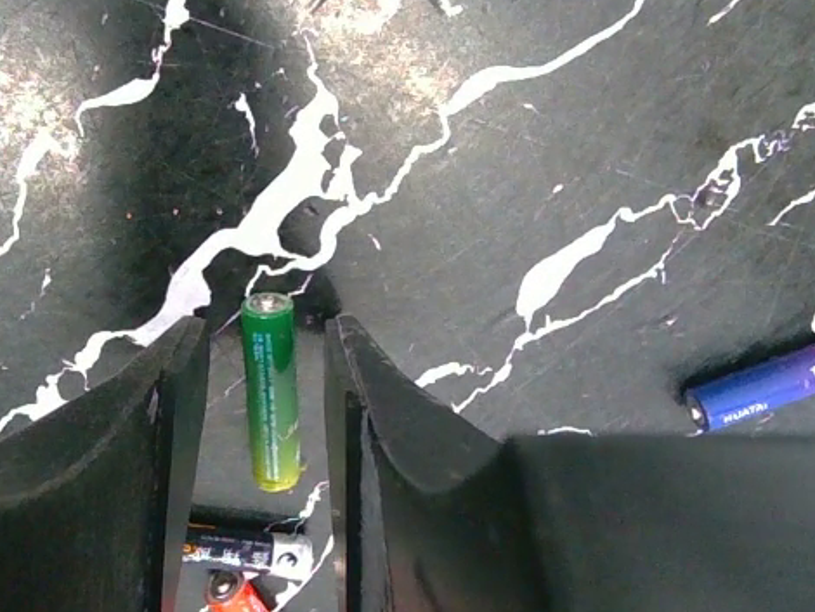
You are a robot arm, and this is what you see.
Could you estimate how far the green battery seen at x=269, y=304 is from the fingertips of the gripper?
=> 6mm
